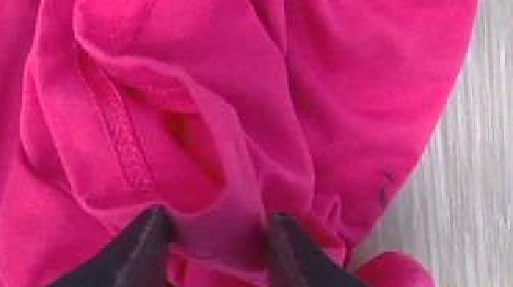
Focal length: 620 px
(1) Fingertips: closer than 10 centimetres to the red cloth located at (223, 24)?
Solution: yes
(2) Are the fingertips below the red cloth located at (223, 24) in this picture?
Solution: yes
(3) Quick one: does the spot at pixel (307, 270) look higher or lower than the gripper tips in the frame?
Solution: lower
